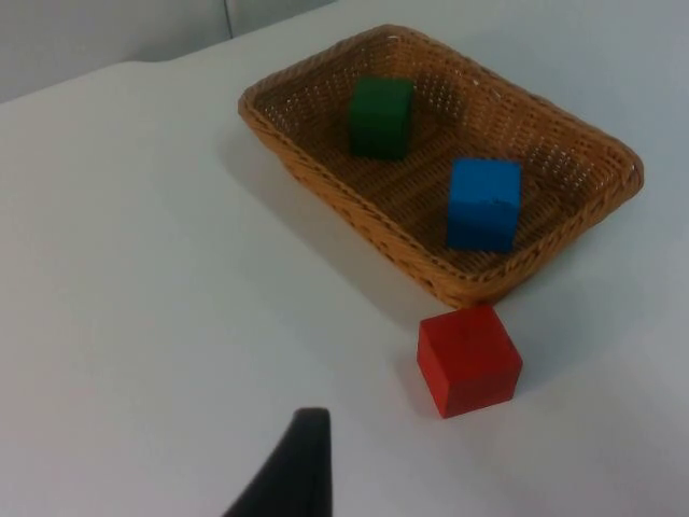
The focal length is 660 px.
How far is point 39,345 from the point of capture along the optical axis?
0.473 metres

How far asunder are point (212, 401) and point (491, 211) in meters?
0.235

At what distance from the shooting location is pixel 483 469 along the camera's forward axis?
406mm

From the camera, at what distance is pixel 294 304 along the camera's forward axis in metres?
0.492

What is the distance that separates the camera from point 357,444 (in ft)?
1.373

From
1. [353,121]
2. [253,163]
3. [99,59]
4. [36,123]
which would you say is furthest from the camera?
[99,59]

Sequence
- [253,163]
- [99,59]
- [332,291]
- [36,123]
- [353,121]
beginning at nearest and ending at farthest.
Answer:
[332,291], [353,121], [253,163], [36,123], [99,59]

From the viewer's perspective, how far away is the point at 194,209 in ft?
1.842

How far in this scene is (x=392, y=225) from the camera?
454 millimetres

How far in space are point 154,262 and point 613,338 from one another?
347 mm

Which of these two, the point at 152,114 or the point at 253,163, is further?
the point at 152,114

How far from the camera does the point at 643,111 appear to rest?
0.634 m

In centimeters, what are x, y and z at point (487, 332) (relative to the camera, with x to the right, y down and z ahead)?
(8.7, 3.9, 41.3)

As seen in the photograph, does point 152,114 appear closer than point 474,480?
No

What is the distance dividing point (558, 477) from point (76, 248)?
39.6 cm

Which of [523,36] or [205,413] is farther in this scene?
[523,36]

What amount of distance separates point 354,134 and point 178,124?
7.38 inches

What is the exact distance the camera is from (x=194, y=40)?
74.0cm

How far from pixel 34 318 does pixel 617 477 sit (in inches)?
16.20

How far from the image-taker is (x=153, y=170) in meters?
0.595

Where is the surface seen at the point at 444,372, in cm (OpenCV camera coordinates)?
(5.7, 6.1, 39.7)

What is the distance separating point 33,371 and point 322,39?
46.4 centimetres

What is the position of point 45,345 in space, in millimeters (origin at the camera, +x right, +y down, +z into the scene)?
(-215, 53, 473)
